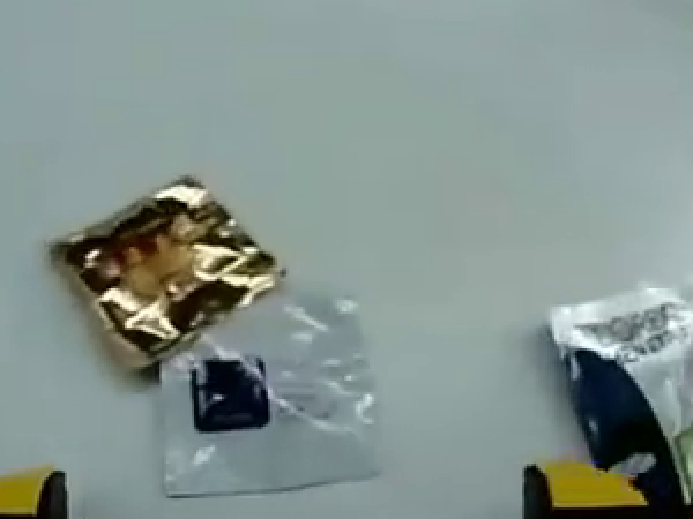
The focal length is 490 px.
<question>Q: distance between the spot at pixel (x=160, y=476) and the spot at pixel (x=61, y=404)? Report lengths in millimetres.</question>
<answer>The distance is about 39 mm.</answer>
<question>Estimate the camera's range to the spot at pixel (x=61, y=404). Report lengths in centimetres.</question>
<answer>About 12.6 cm.</answer>
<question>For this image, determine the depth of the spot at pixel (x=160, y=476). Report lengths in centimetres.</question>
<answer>12.2 cm.</answer>
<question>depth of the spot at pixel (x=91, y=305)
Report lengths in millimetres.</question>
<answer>Estimated at 145 mm.</answer>
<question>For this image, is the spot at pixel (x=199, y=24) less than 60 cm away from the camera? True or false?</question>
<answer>true</answer>
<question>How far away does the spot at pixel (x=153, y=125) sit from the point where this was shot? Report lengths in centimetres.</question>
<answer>Around 19.7 cm.</answer>
